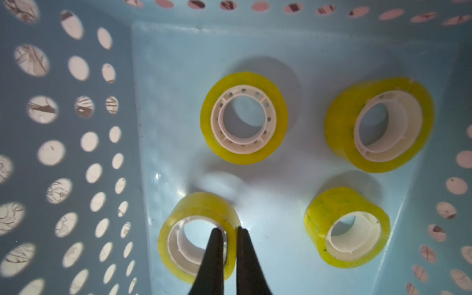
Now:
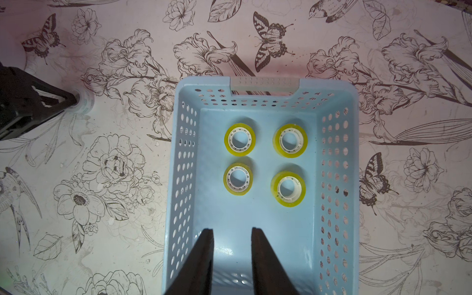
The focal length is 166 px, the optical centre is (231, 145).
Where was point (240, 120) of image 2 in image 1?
[246, 65]
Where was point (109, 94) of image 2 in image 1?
out of view
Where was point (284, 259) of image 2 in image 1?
out of view
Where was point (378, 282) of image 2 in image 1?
out of view
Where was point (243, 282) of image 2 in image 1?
out of view
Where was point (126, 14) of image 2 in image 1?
out of view
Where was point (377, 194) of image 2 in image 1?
out of view
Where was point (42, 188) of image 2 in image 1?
out of view
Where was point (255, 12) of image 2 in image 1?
out of view
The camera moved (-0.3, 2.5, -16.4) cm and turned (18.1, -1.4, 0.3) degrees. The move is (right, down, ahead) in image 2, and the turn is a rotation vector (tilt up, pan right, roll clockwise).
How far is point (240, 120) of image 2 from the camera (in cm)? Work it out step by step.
Same point in image 1: (246, 65)
Lens distortion: small, but non-square pixels can throw off triangulation
Estimated depth ≈ 27.4 cm
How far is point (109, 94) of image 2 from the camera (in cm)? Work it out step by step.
Same point in image 1: out of view, so can't triangulate
Estimated depth ≈ 29.1 cm
